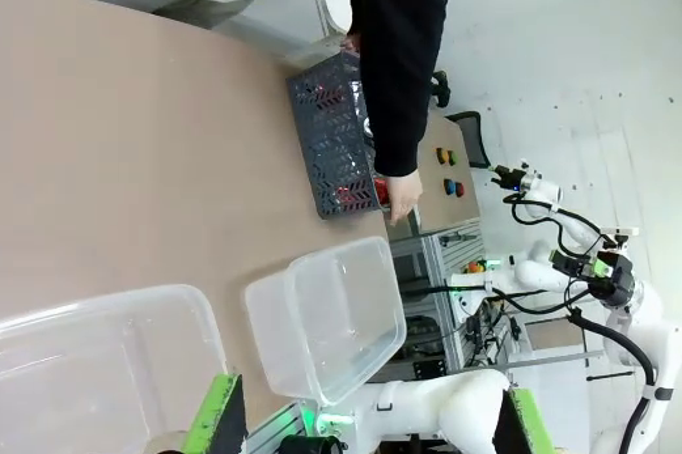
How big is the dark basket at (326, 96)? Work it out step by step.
Actual size ~ 27.5 cm
Opposite edges: (321, 62), (346, 213)
Size in the image = sqrt((346 - 321)**2 + (213 - 62)**2) = 153 px
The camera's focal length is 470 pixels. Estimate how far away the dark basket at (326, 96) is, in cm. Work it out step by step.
Depth = focal length * actual size / size in the image = 470 * 27.5 / 153 = 84.5 cm
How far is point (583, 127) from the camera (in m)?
3.170
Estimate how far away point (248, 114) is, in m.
0.728
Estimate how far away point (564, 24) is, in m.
3.018
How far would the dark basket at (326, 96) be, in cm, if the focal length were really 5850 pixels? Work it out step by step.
Depth = focal length * actual size / size in the image = 5850 * 27.5 / 153 = 1051.5 cm
